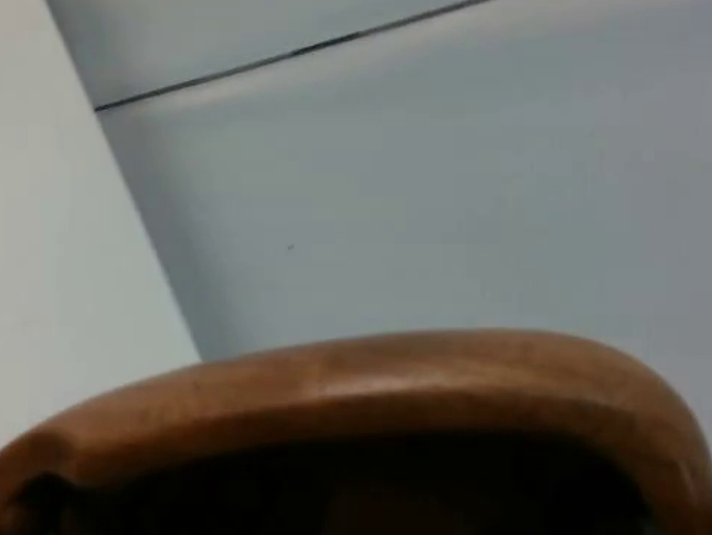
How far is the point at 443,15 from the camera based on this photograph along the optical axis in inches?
18.09

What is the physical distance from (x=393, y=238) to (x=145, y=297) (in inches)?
6.36

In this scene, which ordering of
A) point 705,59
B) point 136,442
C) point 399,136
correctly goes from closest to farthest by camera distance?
point 136,442
point 705,59
point 399,136

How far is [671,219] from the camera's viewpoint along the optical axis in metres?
0.484

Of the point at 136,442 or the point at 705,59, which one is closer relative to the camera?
the point at 136,442

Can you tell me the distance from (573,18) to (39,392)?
33.5 cm

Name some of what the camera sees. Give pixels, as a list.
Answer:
- tilted cup [341, 481]

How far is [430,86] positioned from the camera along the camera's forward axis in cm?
47.5

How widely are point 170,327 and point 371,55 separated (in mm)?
221

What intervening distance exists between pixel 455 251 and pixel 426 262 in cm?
1.8

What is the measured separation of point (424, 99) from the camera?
47.8 centimetres

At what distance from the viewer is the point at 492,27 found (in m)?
0.457

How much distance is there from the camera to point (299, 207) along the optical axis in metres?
0.534

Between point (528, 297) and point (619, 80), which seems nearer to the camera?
point (619, 80)

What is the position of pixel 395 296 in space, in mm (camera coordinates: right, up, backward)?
(23, -17, -537)

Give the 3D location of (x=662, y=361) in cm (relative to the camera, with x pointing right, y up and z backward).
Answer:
(17.2, -5.3, -51.7)

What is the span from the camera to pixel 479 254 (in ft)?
1.683

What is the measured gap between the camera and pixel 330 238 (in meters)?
0.536
